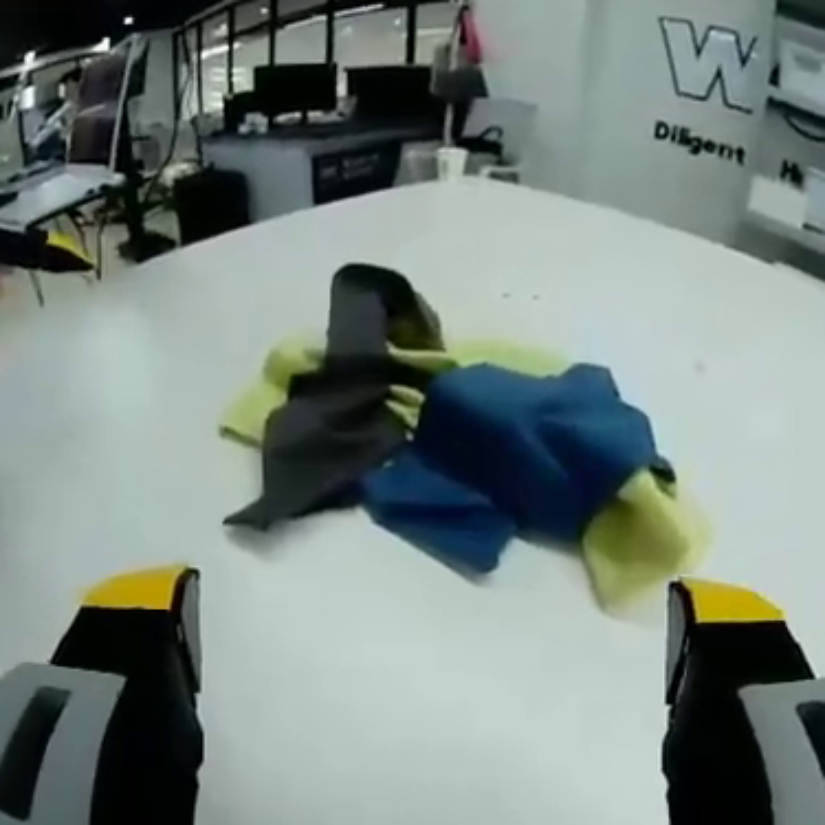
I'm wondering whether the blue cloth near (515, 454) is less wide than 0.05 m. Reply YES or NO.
NO

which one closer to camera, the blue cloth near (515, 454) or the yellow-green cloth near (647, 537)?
the yellow-green cloth

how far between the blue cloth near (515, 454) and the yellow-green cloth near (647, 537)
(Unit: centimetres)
8.7 cm

